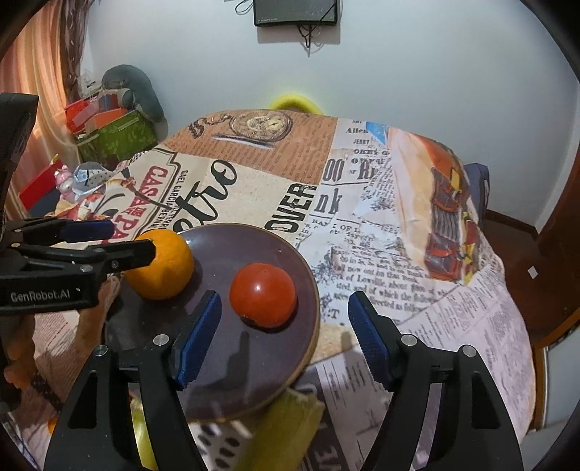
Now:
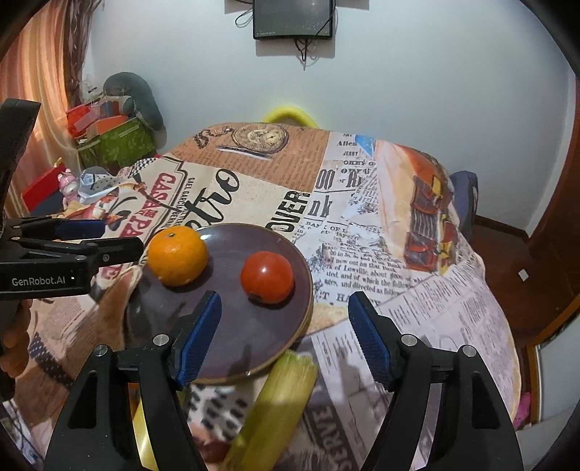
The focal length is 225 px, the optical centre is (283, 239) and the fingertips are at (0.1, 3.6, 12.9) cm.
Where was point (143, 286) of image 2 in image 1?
[124, 298]
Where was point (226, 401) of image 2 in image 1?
[214, 440]
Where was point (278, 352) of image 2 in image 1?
[277, 391]
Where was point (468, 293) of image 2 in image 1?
[494, 306]
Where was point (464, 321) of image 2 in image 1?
[489, 339]
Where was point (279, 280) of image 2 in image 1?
[278, 300]
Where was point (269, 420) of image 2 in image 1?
[267, 458]
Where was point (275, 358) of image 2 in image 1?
[272, 399]
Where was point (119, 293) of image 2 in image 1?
[99, 308]
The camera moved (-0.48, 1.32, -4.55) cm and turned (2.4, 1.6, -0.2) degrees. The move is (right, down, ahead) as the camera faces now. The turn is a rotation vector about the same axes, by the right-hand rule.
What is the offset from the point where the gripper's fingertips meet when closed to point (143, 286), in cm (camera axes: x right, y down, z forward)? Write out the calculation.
Same point in image 1: (124, 298)
Lens distortion: too large to triangulate
Depth by eye ≈ 21.4 cm
Right of the camera ≈ -15.8 cm
Down from the camera ≈ 5.2 cm
Offset = (right, down, depth) - fingertips = (-15.8, 5.2, 21.4) - (0.1, 3.6, 12.9) = (-15.9, 1.6, 8.5) cm
Between the fingers? no
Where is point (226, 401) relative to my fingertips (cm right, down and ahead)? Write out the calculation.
Same point in image 1: (214, 440)
Lens distortion: too large to triangulate
Depth by eye ≈ 14.3 cm
Right of the camera ≈ -4.6 cm
Down from the camera ≈ 13.1 cm
Offset = (right, down, depth) - fingertips = (-4.6, 13.1, 14.3) - (0.1, 3.6, 12.9) = (-4.7, 9.5, 1.4) cm
Between the fingers? no
